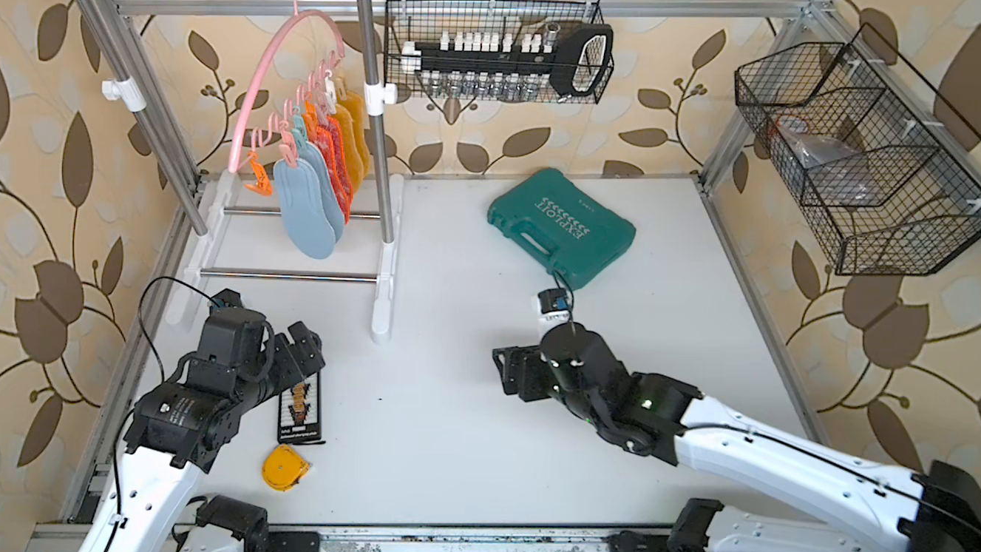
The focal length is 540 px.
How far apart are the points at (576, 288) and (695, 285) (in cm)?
23.5
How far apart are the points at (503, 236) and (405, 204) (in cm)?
22.5
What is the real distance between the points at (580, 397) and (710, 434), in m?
0.143
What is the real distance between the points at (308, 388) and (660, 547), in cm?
56.8
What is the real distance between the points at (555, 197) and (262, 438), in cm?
71.3
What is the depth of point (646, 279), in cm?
106.1
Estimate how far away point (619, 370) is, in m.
0.613
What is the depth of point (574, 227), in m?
1.072
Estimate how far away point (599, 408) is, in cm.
59.6
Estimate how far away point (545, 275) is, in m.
1.065
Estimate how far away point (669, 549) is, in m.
0.681
